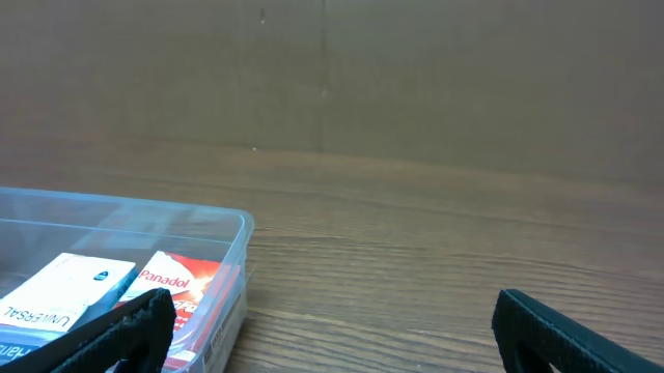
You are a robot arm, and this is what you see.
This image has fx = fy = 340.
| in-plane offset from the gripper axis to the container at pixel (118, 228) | Left: 19.0 centimeters and down: 8.9 centimeters. |
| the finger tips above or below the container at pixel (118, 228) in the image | Below. |
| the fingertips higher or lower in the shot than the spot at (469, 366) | Higher. |
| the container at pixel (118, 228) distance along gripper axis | 18.3 centimeters. |
